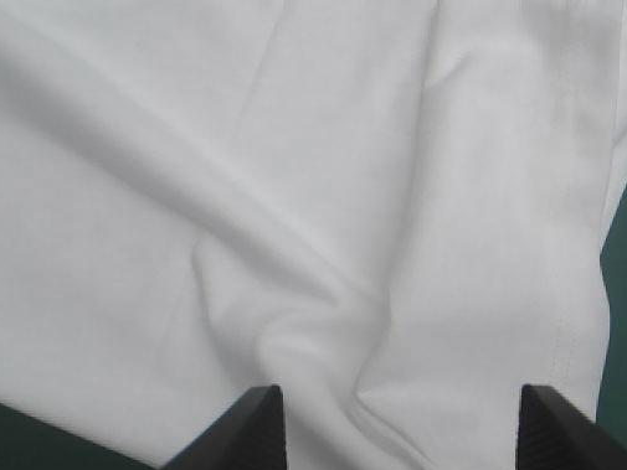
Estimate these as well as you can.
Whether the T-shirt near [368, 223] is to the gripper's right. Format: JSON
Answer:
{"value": false}
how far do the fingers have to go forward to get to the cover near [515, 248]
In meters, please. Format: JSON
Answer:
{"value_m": 0.135}
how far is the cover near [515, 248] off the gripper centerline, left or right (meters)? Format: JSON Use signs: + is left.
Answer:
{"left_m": -0.050}
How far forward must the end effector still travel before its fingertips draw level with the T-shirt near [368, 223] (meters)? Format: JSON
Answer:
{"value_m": 0.147}
